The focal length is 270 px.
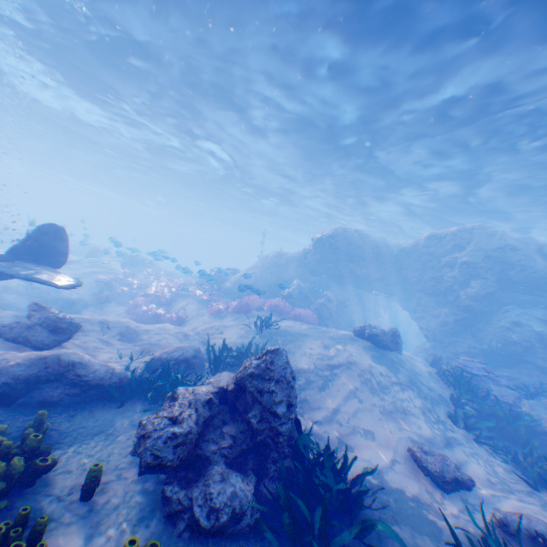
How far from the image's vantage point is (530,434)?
8828 mm

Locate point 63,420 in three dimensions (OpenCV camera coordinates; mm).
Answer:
(-3941, 2753, 5137)

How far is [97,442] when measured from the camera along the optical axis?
188 inches

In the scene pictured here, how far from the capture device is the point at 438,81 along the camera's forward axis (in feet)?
34.8

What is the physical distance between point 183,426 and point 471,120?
15.7 meters

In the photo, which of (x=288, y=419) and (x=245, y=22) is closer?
(x=288, y=419)

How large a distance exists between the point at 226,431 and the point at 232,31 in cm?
1370

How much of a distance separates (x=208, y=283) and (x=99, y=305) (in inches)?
279

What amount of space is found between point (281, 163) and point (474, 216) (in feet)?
51.1

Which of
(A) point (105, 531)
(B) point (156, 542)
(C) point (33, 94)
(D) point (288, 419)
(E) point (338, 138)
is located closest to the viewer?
(B) point (156, 542)

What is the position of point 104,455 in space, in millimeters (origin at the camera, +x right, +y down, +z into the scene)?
(-2789, 3015, 4520)

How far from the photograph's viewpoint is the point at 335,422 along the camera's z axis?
695 centimetres

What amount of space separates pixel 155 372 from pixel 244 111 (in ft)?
48.1

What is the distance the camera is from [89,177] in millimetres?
42250

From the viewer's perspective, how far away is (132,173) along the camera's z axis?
34281 mm

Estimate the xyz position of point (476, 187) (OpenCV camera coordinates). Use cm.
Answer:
(1278, -541, 1722)

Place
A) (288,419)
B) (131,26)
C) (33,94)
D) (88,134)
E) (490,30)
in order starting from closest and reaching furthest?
(288,419)
(490,30)
(131,26)
(33,94)
(88,134)

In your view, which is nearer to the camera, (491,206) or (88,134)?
(491,206)

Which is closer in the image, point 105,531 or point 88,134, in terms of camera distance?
point 105,531

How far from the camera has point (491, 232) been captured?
15.4 metres

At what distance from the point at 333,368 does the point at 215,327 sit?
595 centimetres

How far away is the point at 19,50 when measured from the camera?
15.5 metres

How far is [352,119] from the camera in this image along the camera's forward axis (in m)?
14.0
